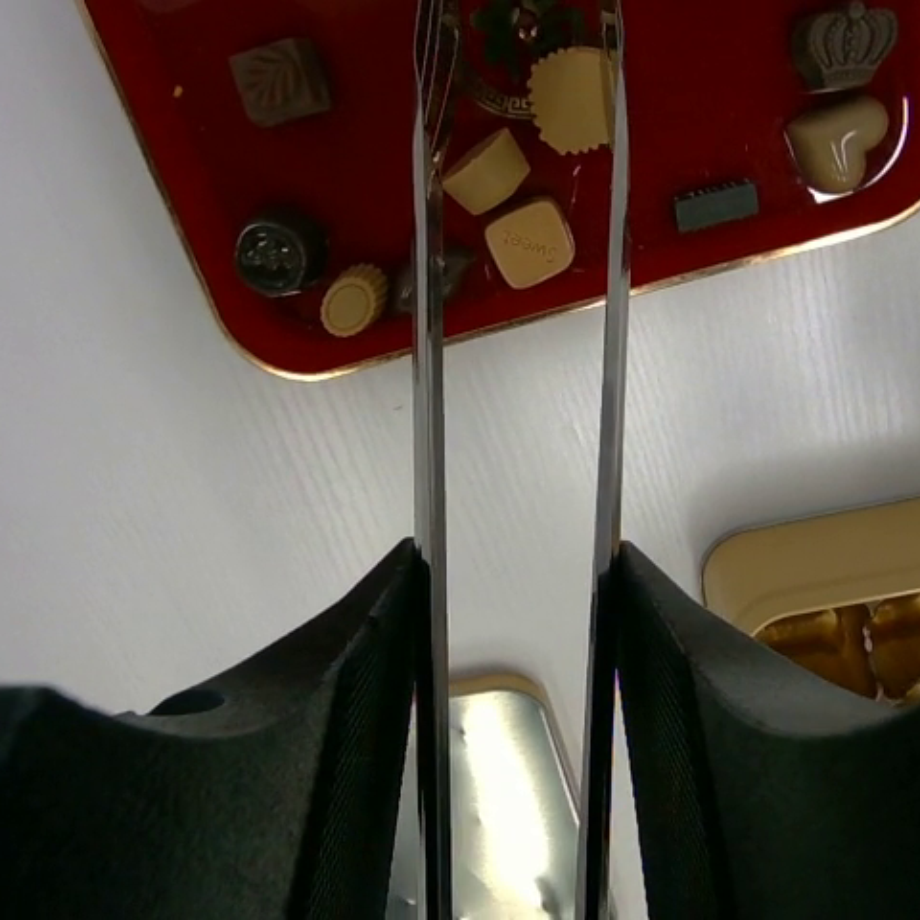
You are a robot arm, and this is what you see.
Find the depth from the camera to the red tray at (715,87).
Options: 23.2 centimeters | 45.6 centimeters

23.2 centimeters

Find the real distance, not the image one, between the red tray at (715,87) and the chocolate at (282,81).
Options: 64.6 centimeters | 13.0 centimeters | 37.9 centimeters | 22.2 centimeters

13.0 centimeters

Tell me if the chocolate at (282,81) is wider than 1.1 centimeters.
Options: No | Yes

Yes

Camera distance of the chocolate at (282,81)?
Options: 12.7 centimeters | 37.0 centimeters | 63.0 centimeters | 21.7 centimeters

21.7 centimeters

